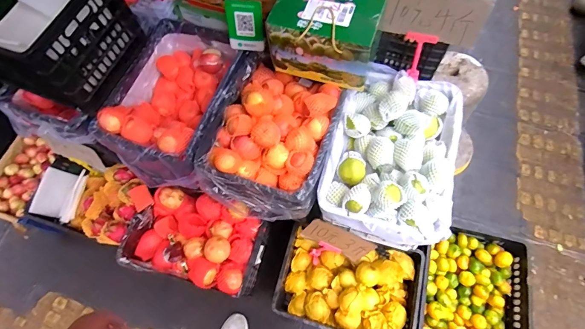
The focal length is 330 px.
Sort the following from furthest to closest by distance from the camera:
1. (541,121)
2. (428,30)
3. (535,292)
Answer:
1. (541,121)
2. (535,292)
3. (428,30)

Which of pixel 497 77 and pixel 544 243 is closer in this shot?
pixel 544 243

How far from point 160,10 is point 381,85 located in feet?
2.734

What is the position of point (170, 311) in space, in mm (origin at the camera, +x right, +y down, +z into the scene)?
(-541, 650, 1445)

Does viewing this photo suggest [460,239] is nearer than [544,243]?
Yes

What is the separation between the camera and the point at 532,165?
1.606 meters

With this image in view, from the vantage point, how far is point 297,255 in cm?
129.4

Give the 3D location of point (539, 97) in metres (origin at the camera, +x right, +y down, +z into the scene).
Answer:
(1.350, -0.365, 1.787)

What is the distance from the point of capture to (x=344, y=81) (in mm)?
983

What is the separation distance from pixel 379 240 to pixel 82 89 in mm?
1042

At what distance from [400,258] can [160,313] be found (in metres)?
1.069

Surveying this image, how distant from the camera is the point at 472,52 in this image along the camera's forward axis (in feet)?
6.530

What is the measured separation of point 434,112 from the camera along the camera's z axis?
101.5cm

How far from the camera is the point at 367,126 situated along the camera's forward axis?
99.8cm

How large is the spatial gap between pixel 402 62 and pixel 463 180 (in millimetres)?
802

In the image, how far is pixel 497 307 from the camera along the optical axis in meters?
1.151

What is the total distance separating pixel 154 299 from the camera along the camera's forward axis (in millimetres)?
1486

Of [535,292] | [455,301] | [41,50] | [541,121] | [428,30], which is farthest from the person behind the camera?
[541,121]

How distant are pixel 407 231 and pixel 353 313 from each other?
426 millimetres

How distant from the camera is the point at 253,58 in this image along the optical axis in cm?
109.3

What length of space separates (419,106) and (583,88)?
147.2 centimetres

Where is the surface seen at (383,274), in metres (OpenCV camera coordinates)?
(0.322, 0.387, 1.149)

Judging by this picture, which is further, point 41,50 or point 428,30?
point 428,30
